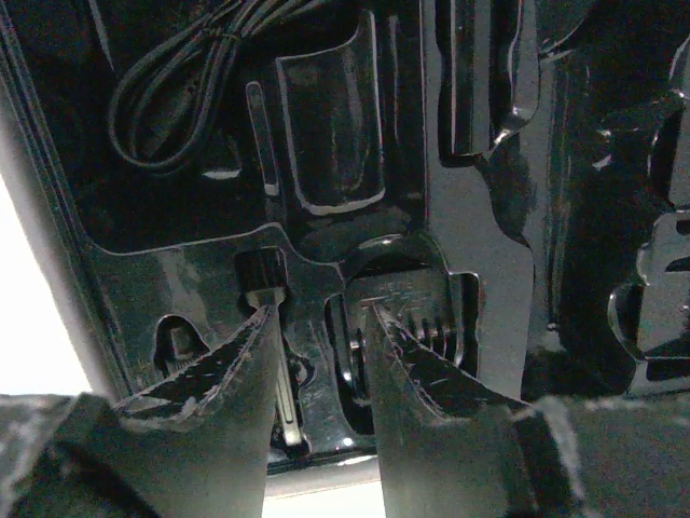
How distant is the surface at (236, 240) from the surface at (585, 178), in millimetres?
130
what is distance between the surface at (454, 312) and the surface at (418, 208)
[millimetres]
41
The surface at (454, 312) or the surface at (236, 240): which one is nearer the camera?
surface at (236, 240)
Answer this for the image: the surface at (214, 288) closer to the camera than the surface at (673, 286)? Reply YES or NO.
YES
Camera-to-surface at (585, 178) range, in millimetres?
176
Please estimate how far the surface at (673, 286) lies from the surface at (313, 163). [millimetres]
140
